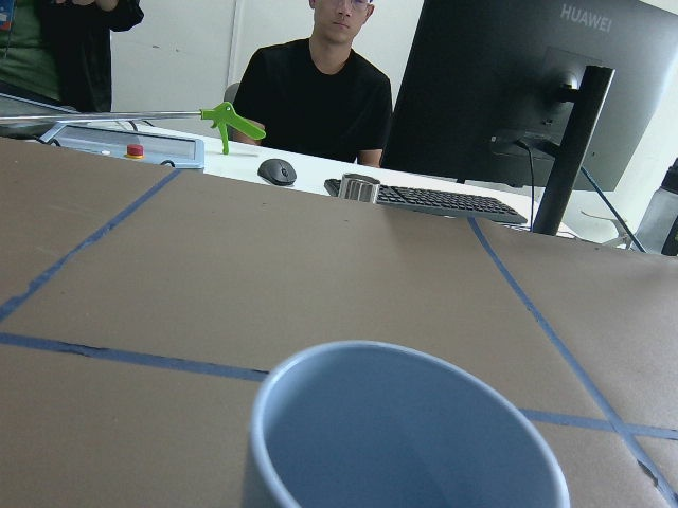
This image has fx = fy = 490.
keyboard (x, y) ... <434, 200>
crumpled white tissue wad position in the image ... No crumpled white tissue wad in view.
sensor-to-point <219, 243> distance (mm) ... 461
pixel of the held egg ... Held egg not visible.
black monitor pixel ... <509, 86>
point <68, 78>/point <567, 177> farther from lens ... point <68, 78>
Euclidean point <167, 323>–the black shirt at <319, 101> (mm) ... 1242
